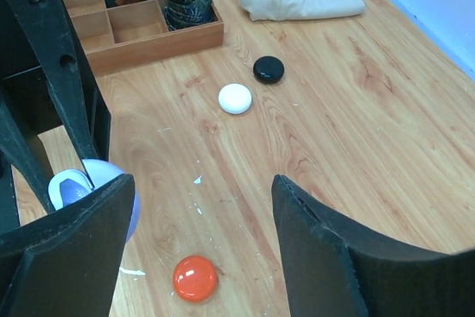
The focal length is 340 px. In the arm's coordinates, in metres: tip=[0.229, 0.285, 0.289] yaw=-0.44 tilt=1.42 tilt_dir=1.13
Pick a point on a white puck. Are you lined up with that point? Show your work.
White puck: pixel (235, 98)
Spot straight below the gripper: (201, 278)
Error right in the picture: about 0.043 m
Error up in the picture: about 0.247 m
Picture right, in the arm's axes = (cos(yaw), sin(yaw)) = (cos(-0.44), sin(-0.44)) = (0.905, -0.426)
Picture up, in the arm's axes = (-sin(yaw), cos(yaw)) = (0.426, 0.905)
Move = error right * picture right + error up * picture up = 0.043 * (0.905, -0.426) + 0.247 * (0.426, 0.905) = (0.144, 0.205) m
Target = tip + move = (0.229, 0.285) + (0.144, 0.205) = (0.373, 0.490) m
Length of the move = sqrt(0.144^2 + 0.205^2) = 0.251 m
Lined up (within 0.02 m)? 0.251 >= 0.02, so no
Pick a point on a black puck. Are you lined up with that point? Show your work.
Black puck: pixel (269, 69)
Spot straight below the gripper: (201, 278)
Error right in the picture: about 0.096 m
Error up in the picture: about 0.305 m
Picture right, in the arm's axes = (cos(yaw), sin(yaw)) = (cos(-0.44), sin(-0.44)) = (0.905, -0.426)
Picture up, in the arm's axes = (-sin(yaw), cos(yaw)) = (0.426, 0.905)
Move = error right * picture right + error up * picture up = 0.096 * (0.905, -0.426) + 0.305 * (0.426, 0.905) = (0.217, 0.235) m
Target = tip + move = (0.229, 0.285) + (0.217, 0.235) = (0.446, 0.520) m
Length of the move = sqrt(0.217^2 + 0.235^2) = 0.320 m
Lined up (within 0.02 m)? 0.320 >= 0.02, so no
